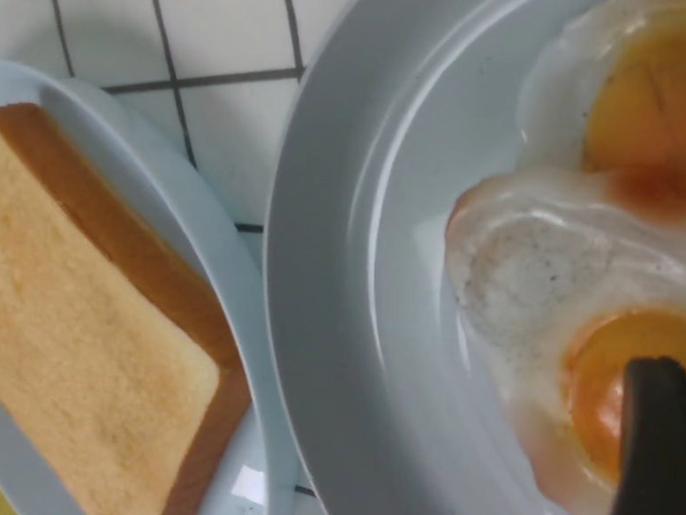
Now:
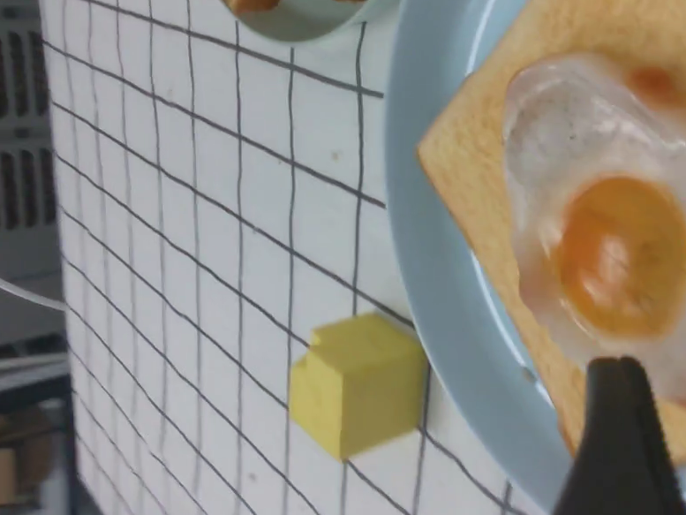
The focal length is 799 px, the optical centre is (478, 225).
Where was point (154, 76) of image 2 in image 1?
out of view
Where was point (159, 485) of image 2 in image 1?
out of view
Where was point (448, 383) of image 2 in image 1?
out of view
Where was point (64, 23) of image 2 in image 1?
out of view
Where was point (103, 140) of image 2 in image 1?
out of view
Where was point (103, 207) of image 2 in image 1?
out of view
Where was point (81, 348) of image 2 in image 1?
out of view
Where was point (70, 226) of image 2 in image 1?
out of view
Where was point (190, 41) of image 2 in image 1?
out of view
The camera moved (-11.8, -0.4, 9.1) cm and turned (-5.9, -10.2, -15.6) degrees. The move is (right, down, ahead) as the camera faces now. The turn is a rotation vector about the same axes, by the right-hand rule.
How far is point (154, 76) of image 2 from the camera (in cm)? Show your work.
Match in image 1: out of view, so can't triangulate
Depth by eye: about 43.1 cm
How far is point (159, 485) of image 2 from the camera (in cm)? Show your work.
Match in image 1: out of view, so can't triangulate
Depth by eye: about 54.3 cm
